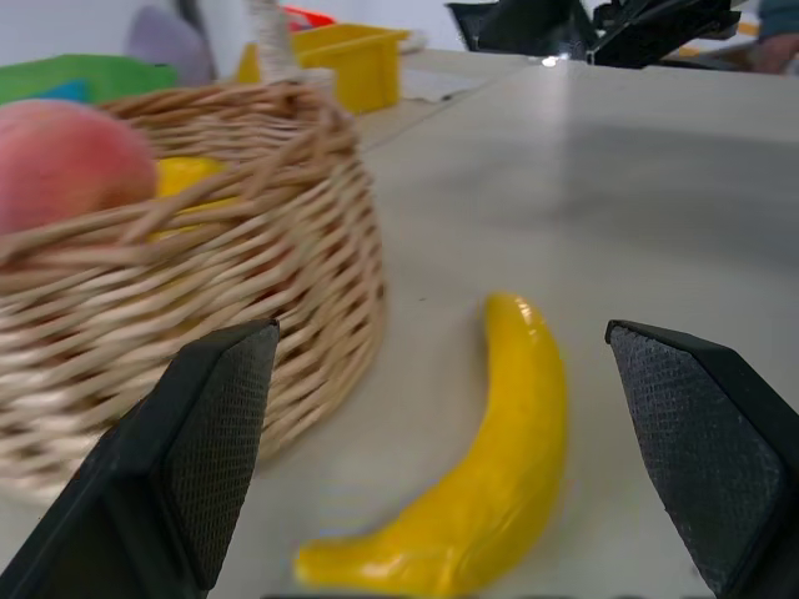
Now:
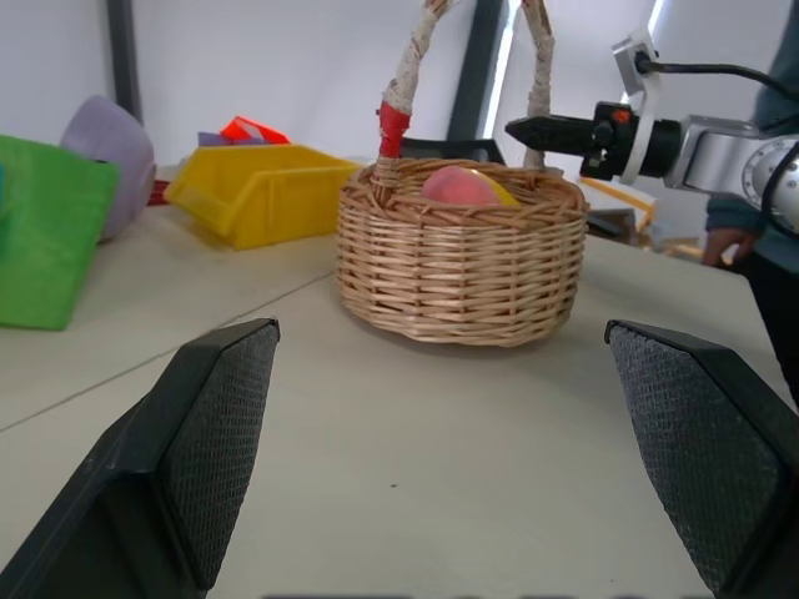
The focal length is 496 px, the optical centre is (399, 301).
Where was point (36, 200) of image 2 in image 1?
hidden
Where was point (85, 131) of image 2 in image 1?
[142, 39]
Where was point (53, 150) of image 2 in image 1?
[119, 60]
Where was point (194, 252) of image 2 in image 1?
hidden
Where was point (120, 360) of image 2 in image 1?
hidden
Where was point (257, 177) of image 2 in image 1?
[300, 57]
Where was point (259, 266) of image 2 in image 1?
hidden
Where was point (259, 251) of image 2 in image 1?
hidden
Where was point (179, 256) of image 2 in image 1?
hidden
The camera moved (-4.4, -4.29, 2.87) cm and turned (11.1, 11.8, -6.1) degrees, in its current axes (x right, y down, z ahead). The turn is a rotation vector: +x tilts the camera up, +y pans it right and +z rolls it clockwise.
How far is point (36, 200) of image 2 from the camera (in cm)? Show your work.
In image 1: hidden, so can't triangulate
Estimated depth ≈ 35.3 cm
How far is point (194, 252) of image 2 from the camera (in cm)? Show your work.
In image 1: hidden, so can't triangulate
Estimated depth ≈ 46.7 cm
